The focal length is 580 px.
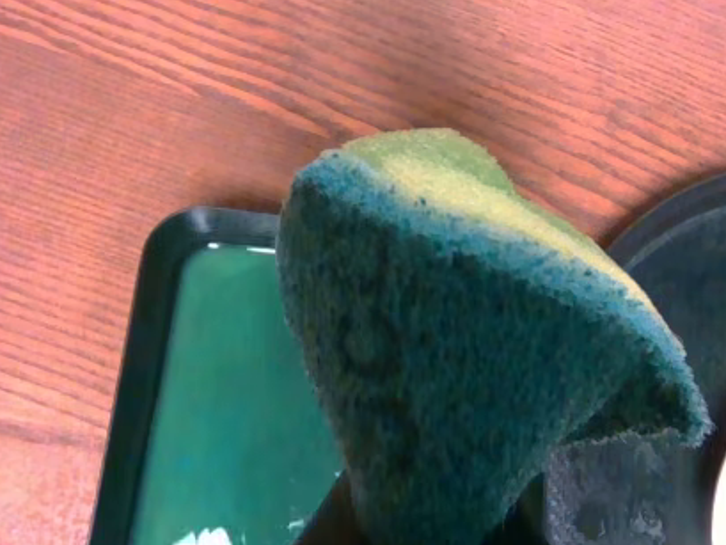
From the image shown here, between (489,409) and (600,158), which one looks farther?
(600,158)

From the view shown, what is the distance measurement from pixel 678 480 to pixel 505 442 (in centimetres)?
28.2

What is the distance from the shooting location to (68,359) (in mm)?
292

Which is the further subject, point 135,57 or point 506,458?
point 135,57

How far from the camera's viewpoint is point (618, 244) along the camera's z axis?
31.1 centimetres

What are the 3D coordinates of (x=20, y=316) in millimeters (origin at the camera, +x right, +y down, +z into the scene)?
(-164, 21, 295)

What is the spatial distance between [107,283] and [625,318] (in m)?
0.283

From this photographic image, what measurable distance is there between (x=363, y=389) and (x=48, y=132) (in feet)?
1.013

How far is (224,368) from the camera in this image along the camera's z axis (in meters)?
0.291

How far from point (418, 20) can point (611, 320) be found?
1.053 feet

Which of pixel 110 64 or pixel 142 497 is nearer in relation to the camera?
pixel 142 497

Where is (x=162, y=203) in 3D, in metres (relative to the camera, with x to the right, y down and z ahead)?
(-0.103, -0.036, 0.311)

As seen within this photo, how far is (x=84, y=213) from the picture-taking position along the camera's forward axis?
0.308m

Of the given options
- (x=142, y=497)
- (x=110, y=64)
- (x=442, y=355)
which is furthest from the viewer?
(x=110, y=64)

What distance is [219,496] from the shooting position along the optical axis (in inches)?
10.98

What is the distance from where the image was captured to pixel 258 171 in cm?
31.7

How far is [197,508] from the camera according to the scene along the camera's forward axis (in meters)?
0.277

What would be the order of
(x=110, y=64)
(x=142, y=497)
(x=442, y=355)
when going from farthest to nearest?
(x=110, y=64)
(x=142, y=497)
(x=442, y=355)

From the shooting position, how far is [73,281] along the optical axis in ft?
0.984

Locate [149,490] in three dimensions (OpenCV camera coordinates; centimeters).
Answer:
(-9.7, 10.1, 27.8)

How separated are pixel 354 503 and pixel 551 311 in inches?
1.29

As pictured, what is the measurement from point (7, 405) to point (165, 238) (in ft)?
0.342

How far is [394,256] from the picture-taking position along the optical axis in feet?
0.211
